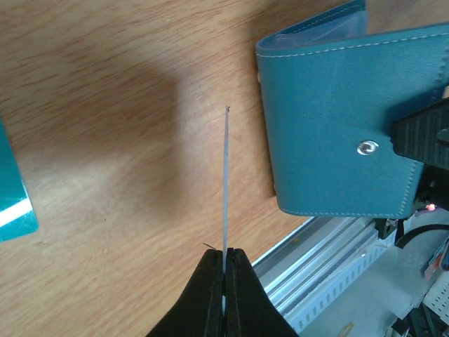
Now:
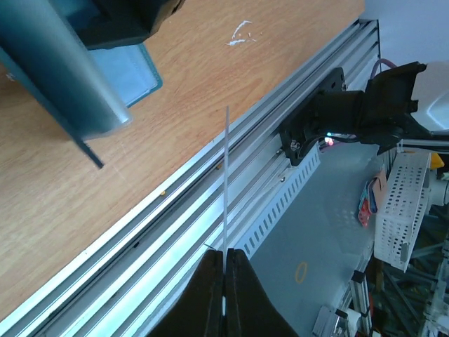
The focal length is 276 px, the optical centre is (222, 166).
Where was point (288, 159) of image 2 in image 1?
[377, 232]
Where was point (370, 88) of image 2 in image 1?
moved
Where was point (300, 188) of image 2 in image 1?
[377, 256]
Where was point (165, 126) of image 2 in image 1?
[251, 221]
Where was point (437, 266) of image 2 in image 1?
out of view
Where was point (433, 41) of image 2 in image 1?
out of view
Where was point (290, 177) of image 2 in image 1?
[371, 248]
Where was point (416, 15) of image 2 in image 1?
out of view
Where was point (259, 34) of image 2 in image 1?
hidden
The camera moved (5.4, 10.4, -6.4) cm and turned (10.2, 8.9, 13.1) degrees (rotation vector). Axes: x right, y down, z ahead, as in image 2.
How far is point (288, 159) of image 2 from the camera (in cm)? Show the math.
In image 1: (377, 232)
Lens distortion: small
Without the rotation = (377, 232) rotated by (-10.2, -8.9, -13.1) degrees = (346, 247)
Parallax in y = 247 - 159 = 88 px
Pixels from centre = 247 - 166 = 81 px
Depth = (focal length * move down - pixels from centre * move ahead) / parallax = (276 * 10.4 - 81 * (-6.4)) / 88 = (2870.4 - (-518.4)) / 88 = 3388.8 / 88 = 38.5 cm
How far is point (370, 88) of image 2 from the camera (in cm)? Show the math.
In image 1: it moved, so can't triangulate
Estimated depth: about 35.2 cm
